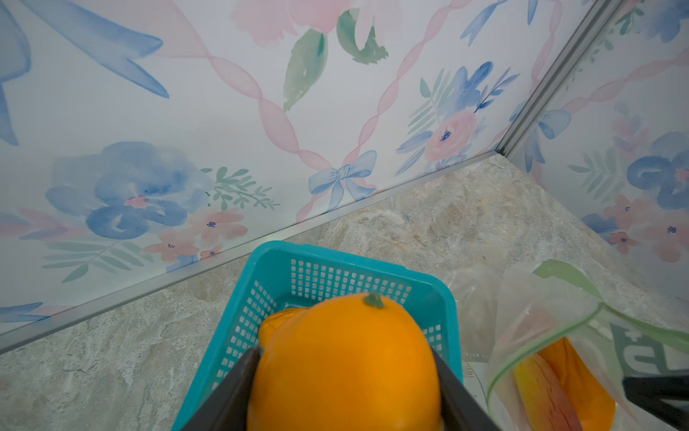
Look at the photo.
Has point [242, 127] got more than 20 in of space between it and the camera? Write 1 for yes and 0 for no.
0
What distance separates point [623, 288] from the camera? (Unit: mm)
447 mm
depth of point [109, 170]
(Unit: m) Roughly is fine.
0.26 m
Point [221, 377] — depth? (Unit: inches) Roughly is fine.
10 in
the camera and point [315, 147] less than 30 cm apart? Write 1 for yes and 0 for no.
0
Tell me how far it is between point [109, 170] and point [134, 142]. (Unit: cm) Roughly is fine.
4 cm
